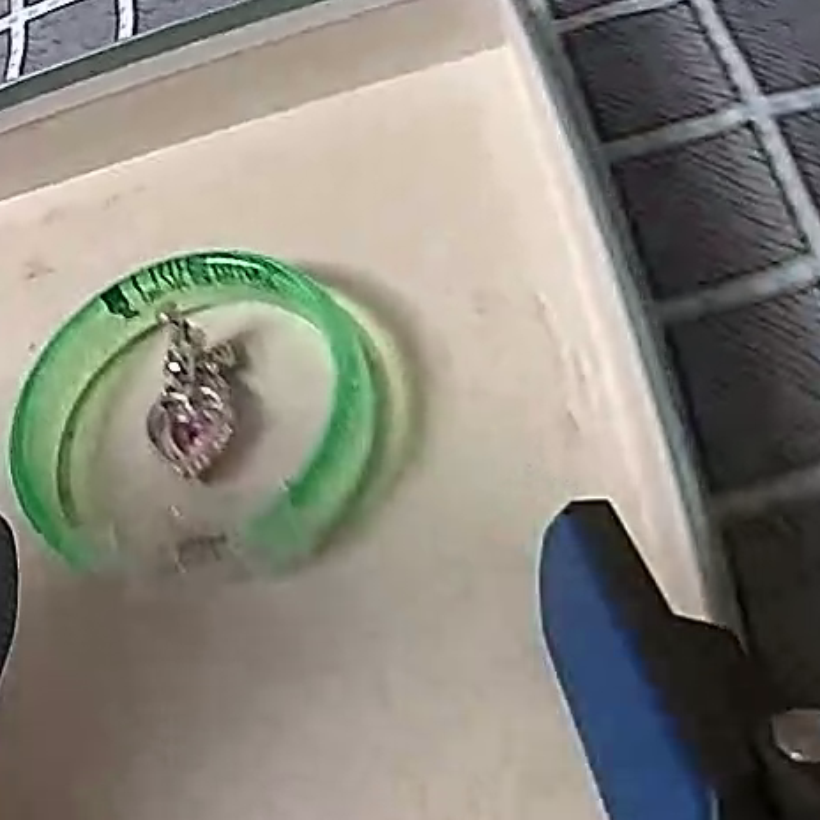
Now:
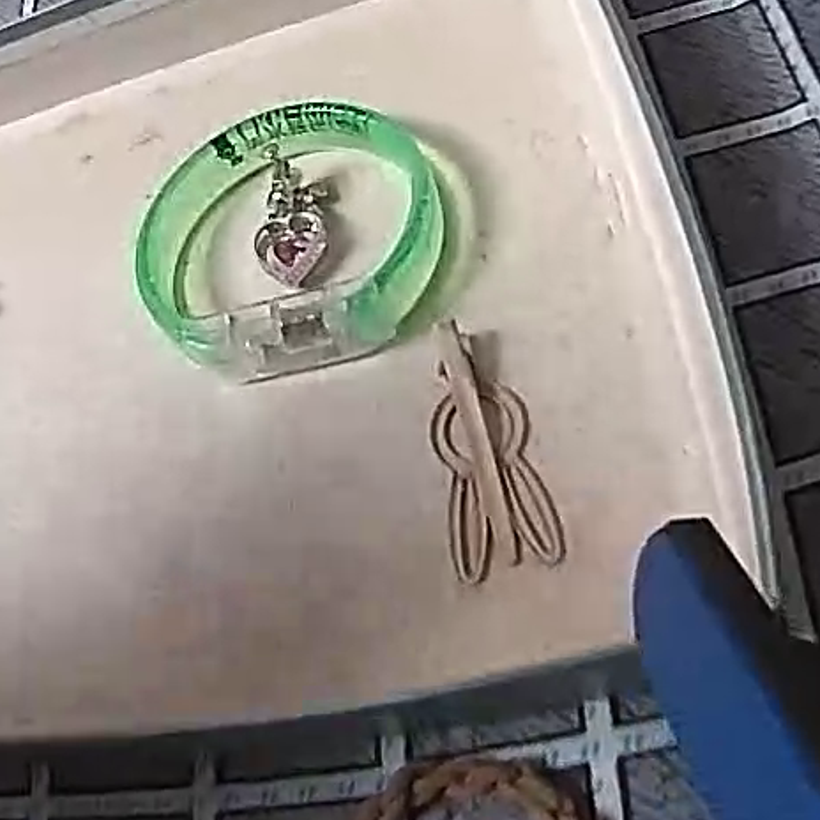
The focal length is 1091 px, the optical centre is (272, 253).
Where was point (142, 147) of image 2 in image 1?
[30, 282]
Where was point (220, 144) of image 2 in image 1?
[112, 297]
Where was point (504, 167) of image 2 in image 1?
[446, 337]
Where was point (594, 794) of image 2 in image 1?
out of view
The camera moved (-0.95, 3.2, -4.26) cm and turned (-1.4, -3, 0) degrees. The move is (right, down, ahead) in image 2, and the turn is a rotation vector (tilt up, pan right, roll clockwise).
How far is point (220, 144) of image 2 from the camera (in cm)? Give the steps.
In image 1: (112, 297)
Lens distortion: small
Corrected for the turn = (112, 297) rotated by (1.4, 3, 0) degrees = (170, 270)
Parallax in y = 270 - 144 = 126 px
Pixels from centre = 270 - 253 = 17 px
Depth = (focal length * move down - pixels from centre * move ahead) / parallax = (1091 * 3.2 - 17 * (-4.26)) / 126 = (3491.2 - (-72.42)) / 126 = 3563.62 / 126 = 28.3 cm
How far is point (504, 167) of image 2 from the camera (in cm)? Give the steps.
In image 1: (446, 337)
Lens distortion: small
Corrected for the turn = (446, 337) rotated by (1.4, 3, 0) degrees = (505, 311)
Parallax in y = 311 - 167 = 144 px
Pixels from centre = 311 - 253 = 58 px
Depth = (focal length * move down - pixels from centre * move ahead) / parallax = (1091 * 3.2 - 58 * (-4.26)) / 144 = (3491.2 - (-247.08)) / 144 = 3738.28 / 144 = 26.0 cm
